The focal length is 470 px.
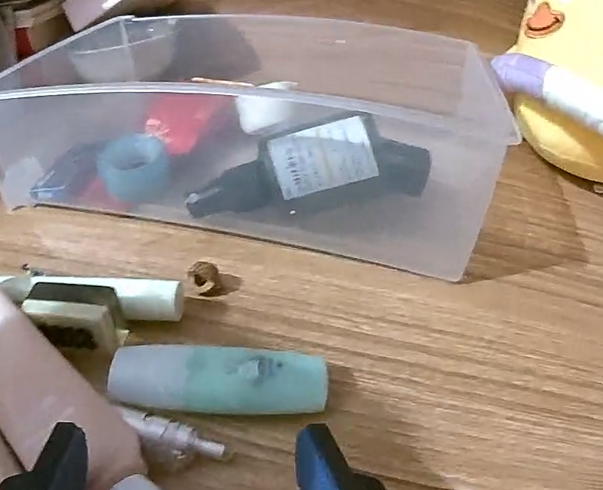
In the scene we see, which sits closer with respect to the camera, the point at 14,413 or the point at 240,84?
the point at 14,413

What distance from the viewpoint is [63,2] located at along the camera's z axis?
347mm

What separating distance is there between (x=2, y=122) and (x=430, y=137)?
7.92 inches

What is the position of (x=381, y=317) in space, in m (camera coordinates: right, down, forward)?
(0.033, 0.028, 0.186)

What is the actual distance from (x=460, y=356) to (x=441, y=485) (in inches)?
2.16

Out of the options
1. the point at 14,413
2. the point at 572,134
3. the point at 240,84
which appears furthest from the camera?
the point at 240,84

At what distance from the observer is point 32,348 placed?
12.8cm

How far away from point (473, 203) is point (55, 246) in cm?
19.4

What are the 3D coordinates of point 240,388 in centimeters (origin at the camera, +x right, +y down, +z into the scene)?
(-1.8, 4.4, 14.1)

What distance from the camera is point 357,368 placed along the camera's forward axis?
0.17m

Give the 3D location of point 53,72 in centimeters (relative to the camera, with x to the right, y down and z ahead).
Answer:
(-14.7, -11.5, 25.5)

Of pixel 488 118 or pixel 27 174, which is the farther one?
pixel 27 174

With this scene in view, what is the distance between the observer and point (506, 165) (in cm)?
30.3

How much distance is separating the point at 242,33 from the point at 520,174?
20.7cm

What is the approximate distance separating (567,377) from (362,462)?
0.316 ft

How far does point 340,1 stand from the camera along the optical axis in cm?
38.0

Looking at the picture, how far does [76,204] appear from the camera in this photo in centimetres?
23.5

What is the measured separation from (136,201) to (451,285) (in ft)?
0.51

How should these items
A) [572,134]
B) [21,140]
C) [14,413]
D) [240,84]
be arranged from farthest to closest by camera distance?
[240,84], [572,134], [21,140], [14,413]

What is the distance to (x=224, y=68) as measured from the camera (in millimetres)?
325

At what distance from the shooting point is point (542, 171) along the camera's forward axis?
11.91 inches

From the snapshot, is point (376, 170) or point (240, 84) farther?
point (240, 84)

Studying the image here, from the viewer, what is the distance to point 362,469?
5.23 inches
